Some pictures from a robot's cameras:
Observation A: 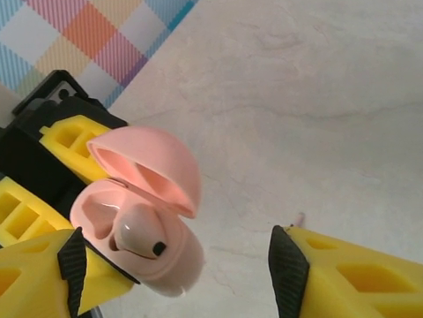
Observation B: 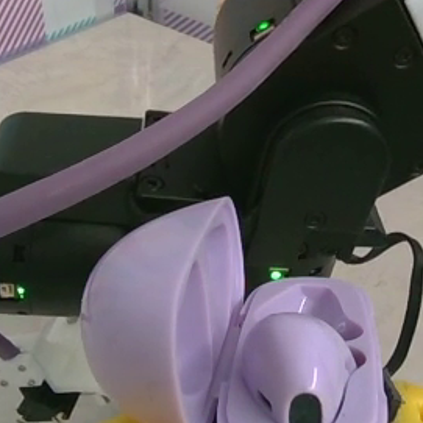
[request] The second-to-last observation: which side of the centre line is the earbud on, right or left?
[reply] Left
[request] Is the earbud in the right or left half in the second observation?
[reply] Right
